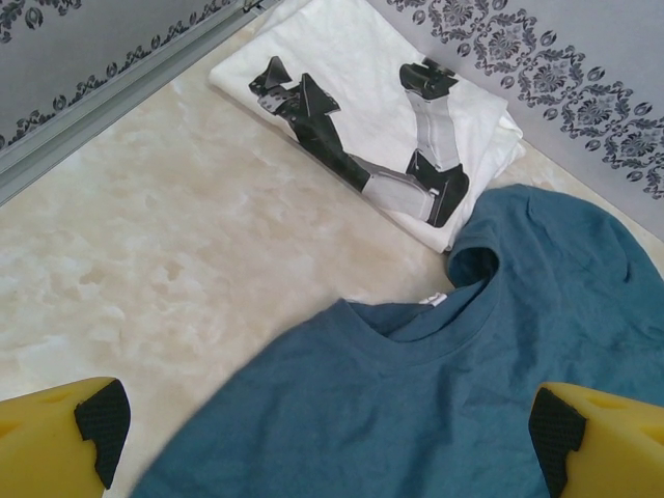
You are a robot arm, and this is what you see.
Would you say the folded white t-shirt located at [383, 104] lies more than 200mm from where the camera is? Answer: Yes
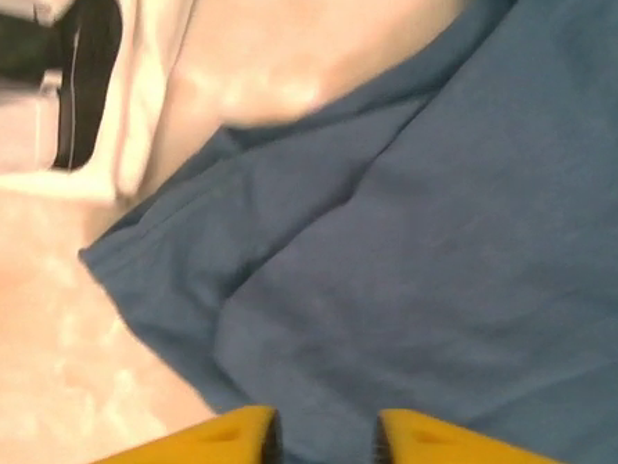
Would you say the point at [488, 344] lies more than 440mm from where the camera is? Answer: No
